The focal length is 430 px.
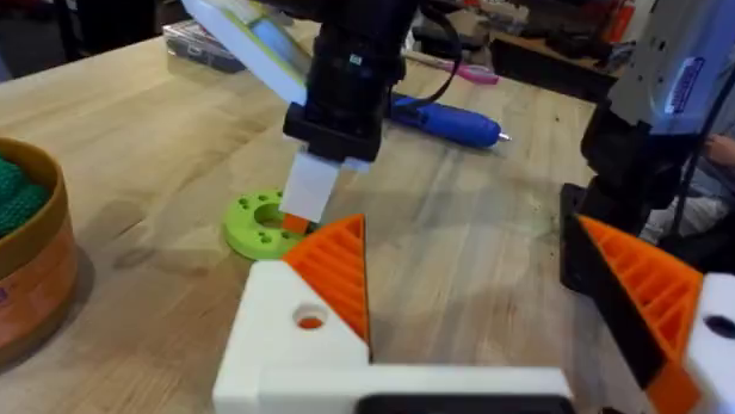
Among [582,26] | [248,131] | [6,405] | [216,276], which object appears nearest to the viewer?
[6,405]

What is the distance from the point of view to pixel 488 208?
20.12 inches

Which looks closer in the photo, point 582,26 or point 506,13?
point 506,13

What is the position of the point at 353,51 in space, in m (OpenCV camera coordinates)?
(-0.008, -0.092, 0.259)

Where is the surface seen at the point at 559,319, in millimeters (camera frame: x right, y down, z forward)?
(171, 100, 387)

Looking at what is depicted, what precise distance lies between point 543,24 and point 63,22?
242.4cm

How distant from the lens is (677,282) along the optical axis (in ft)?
0.416

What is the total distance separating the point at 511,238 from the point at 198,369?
0.333 meters

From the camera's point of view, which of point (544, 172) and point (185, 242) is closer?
point (185, 242)

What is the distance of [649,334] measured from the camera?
11.8 centimetres

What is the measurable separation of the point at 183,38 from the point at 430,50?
0.909 metres

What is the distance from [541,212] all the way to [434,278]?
20.0 centimetres

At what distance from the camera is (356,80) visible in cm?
26.8

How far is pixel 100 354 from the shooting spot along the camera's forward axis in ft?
0.941

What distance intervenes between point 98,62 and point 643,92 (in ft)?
2.250

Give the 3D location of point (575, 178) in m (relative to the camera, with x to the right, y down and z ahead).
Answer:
(0.292, -0.040, 0.612)

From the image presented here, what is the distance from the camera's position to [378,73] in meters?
0.271

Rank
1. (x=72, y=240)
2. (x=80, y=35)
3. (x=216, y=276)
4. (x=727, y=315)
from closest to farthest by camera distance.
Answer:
(x=727, y=315) < (x=72, y=240) < (x=216, y=276) < (x=80, y=35)

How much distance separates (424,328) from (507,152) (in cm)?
37.5

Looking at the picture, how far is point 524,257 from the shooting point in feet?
1.478

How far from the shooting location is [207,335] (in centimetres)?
31.2

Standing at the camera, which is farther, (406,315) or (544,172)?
(544,172)

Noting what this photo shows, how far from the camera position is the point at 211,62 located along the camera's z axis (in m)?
0.686
